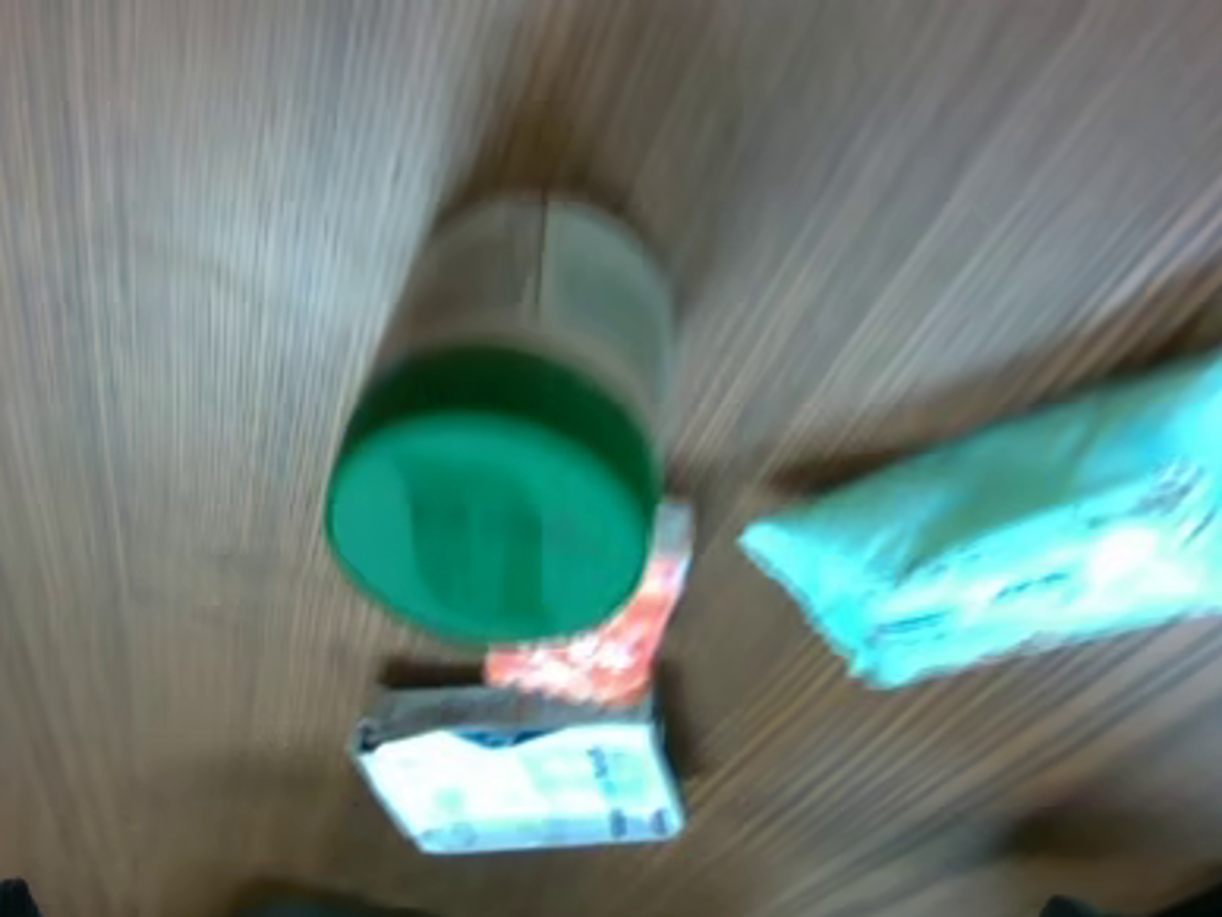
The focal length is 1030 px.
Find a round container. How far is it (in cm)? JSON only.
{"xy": [496, 474], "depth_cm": 18.9}
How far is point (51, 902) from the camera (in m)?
0.636
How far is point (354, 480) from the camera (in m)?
0.196
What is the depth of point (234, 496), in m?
0.331
